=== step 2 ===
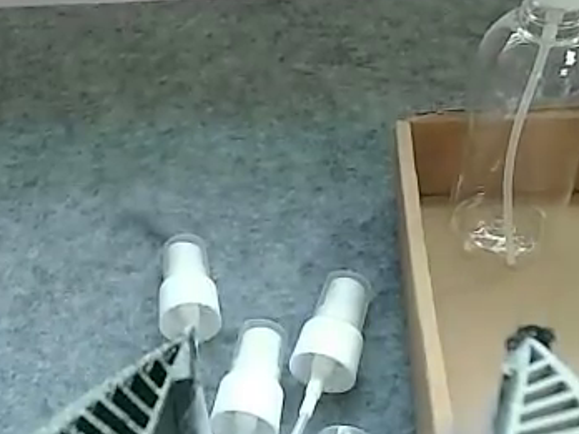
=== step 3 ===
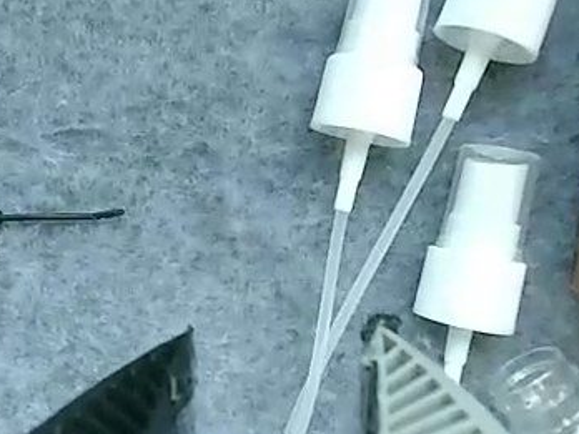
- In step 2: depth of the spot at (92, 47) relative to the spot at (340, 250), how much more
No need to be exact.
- 10 cm
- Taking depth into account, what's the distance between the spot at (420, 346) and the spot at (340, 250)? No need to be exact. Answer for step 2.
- 8 cm
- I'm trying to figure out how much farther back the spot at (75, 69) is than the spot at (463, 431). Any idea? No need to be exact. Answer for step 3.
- 8 cm
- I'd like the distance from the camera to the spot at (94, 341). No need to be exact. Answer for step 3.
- 19 cm
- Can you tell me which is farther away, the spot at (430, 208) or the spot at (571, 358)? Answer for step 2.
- The spot at (430, 208)
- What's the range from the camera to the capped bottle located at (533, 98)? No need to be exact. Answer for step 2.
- 25 cm
